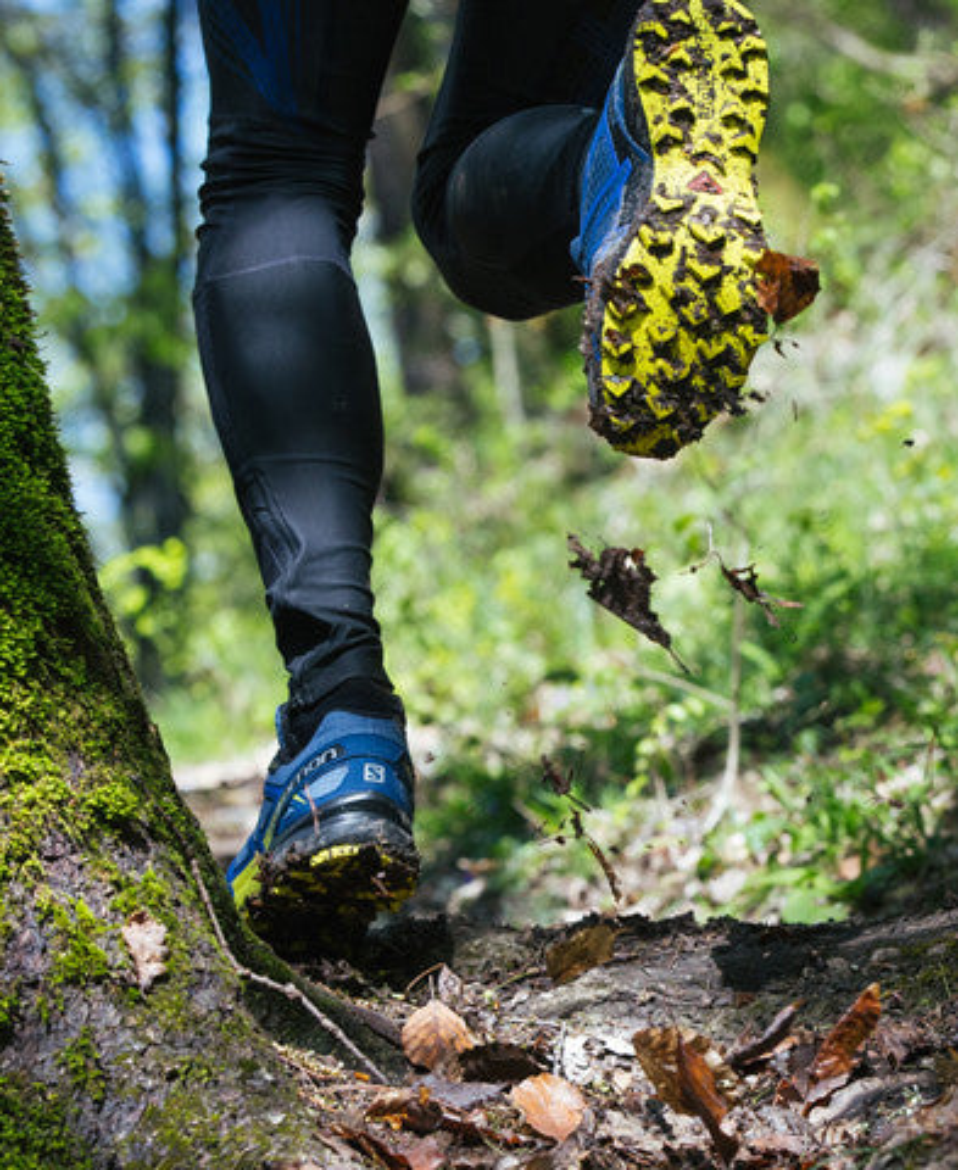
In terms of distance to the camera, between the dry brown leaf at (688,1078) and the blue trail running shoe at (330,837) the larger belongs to the blue trail running shoe.
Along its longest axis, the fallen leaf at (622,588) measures 4.0 in.
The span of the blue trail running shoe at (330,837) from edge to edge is 3.7 in.
